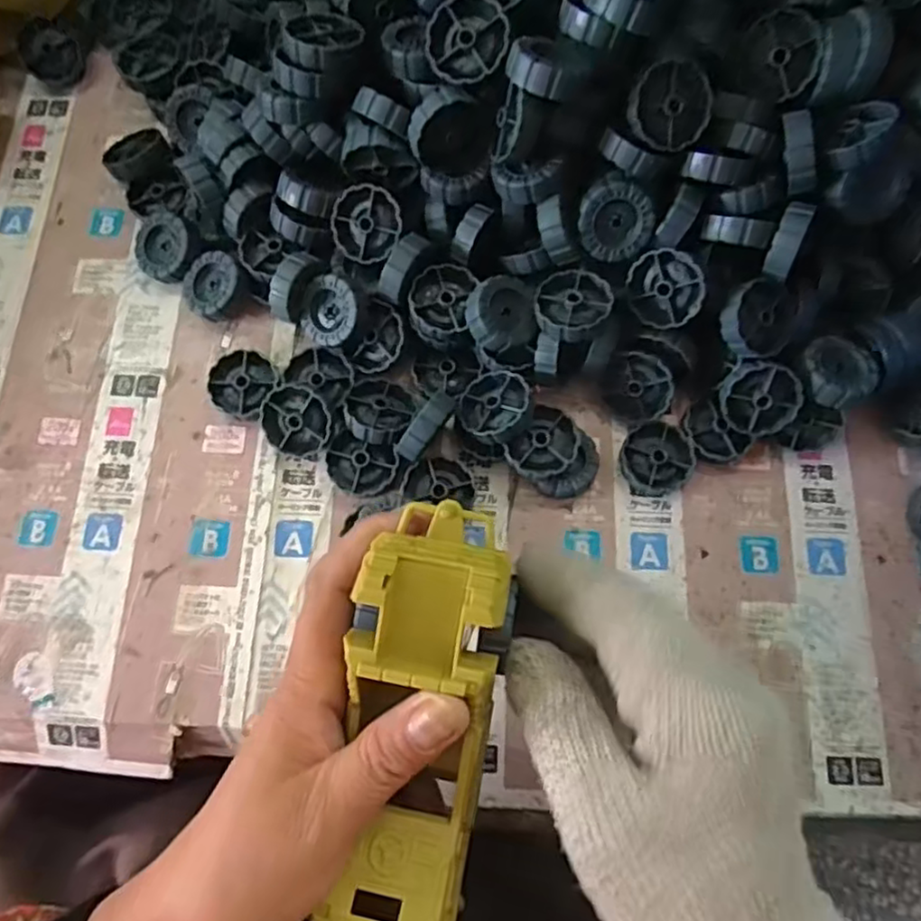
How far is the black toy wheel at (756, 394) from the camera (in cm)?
35.6
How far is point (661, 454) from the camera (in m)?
0.362
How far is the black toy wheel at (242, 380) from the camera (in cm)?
37.6
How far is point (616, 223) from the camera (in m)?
0.336
